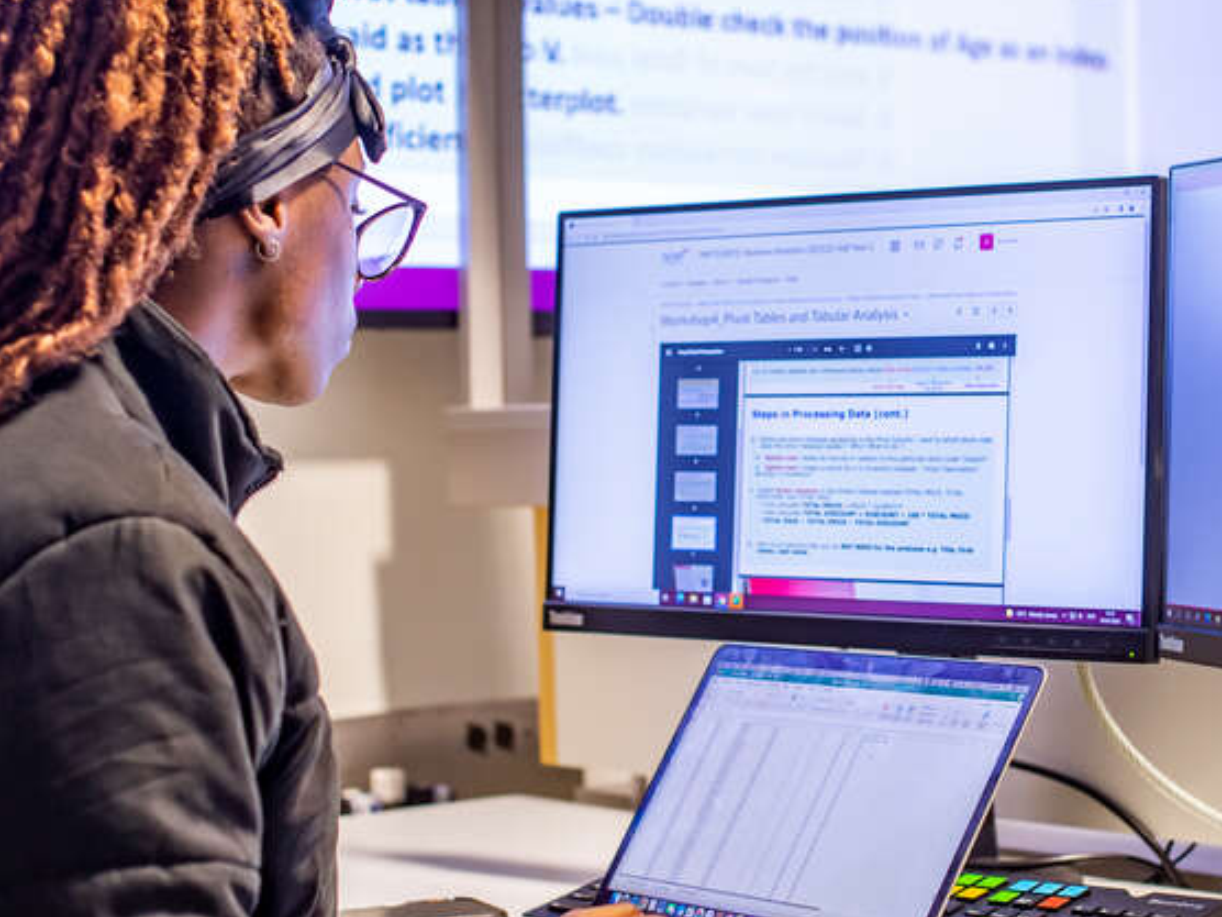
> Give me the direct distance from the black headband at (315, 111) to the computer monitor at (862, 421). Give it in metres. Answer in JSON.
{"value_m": 0.47}
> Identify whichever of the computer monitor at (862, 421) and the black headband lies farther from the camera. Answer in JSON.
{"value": "computer monitor"}
